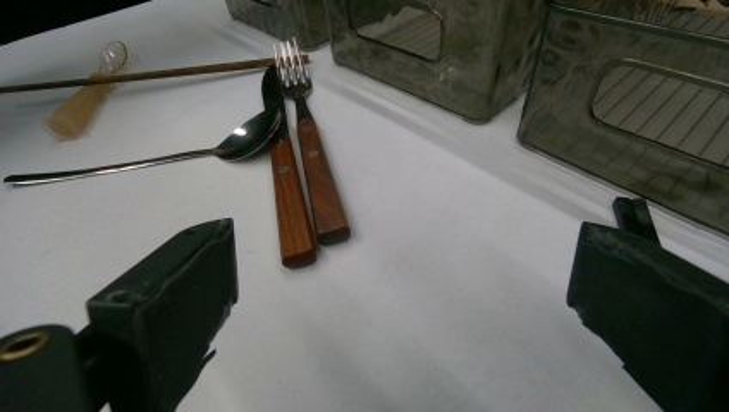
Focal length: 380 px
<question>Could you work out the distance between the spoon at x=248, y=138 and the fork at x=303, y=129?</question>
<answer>About 3.4 centimetres.</answer>
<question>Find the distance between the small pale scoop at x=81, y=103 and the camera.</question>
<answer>About 28.5 centimetres.</answer>
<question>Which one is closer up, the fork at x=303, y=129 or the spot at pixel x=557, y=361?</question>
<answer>The spot at pixel x=557, y=361.</answer>
